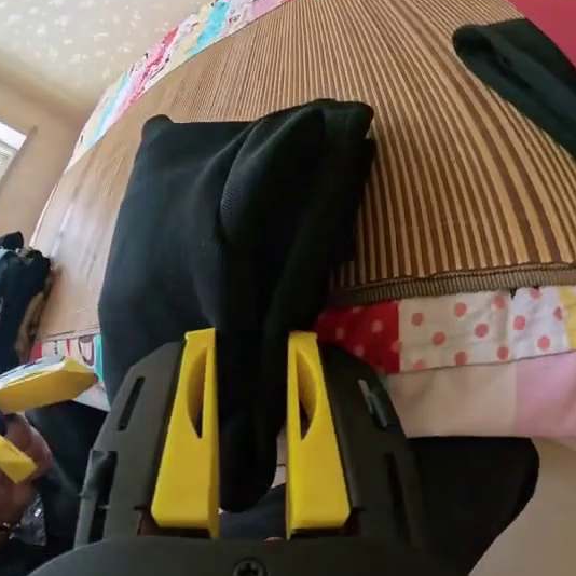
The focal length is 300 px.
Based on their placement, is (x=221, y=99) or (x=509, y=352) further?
(x=221, y=99)

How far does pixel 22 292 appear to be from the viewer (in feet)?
2.213

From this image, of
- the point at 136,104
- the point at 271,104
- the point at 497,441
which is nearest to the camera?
the point at 497,441

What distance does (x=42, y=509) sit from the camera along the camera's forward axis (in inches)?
13.04

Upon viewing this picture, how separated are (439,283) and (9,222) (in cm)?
251.9

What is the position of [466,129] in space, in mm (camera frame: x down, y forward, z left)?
(-170, 272, -187)

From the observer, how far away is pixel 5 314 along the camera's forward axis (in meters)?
0.628

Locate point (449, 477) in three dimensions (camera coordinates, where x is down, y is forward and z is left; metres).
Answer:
(0.140, 0.189, -0.132)

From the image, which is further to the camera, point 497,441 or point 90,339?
point 90,339

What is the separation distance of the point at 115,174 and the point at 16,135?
6.579ft

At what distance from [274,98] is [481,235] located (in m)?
0.407

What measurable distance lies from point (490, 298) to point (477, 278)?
18 mm

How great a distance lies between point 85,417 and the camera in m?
0.527

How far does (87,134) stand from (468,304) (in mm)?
1979

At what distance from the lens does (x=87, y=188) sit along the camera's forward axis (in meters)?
0.903

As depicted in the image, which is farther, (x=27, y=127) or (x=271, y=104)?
(x=27, y=127)

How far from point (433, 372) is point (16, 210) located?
8.415 feet

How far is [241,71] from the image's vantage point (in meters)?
0.614

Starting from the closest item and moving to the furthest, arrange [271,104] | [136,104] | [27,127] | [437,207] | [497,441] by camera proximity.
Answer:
[497,441]
[437,207]
[271,104]
[136,104]
[27,127]

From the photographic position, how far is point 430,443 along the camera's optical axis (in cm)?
20.4

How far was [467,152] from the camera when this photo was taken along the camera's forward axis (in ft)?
0.860

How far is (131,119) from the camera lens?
37.51 inches

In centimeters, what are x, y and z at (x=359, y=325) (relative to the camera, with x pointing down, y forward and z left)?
(3.1, 25.8, -6.2)
